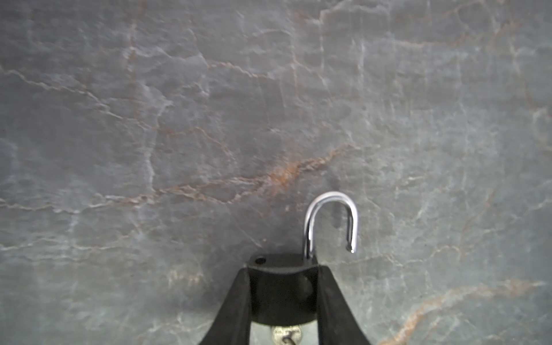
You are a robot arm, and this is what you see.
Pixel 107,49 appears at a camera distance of 84 millimeters.
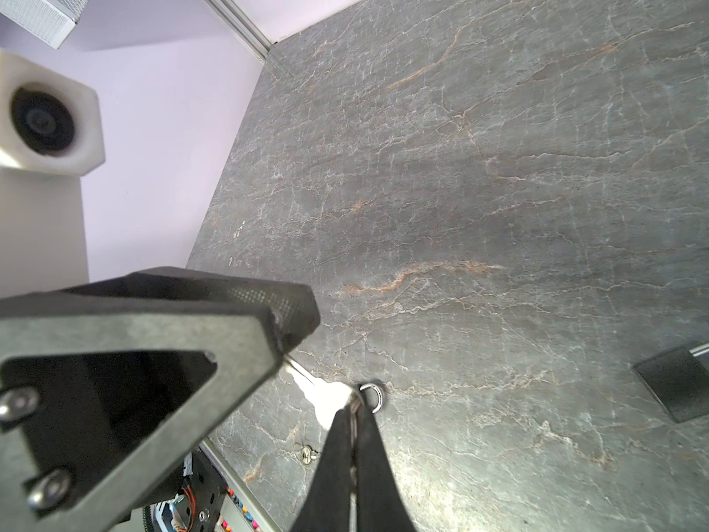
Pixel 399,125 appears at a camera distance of 373 millimeters.
